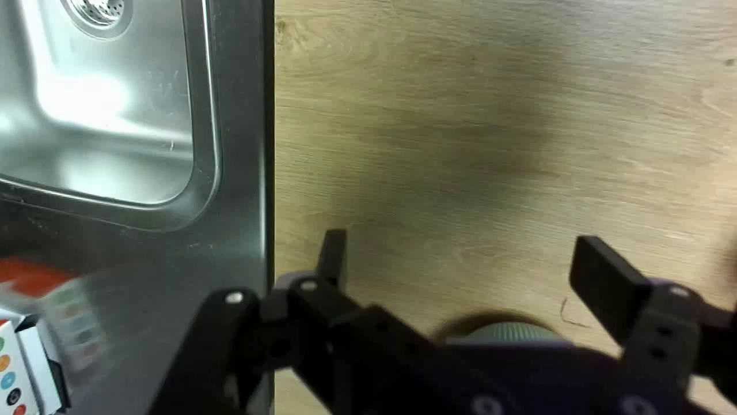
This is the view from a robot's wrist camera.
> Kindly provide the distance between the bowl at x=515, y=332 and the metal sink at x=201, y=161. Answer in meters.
0.325
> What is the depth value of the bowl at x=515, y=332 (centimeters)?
36.3
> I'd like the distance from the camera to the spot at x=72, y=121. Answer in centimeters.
42.2
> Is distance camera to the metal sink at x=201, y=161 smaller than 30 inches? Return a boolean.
true
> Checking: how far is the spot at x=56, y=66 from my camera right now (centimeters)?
40.2
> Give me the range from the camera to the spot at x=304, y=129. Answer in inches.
14.3
